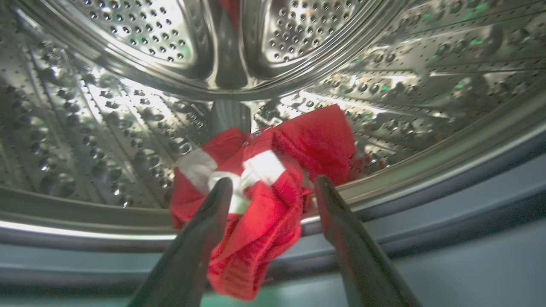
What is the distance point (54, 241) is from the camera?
10.6 cm

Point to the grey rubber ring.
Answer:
(448, 213)

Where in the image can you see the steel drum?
[128,128]
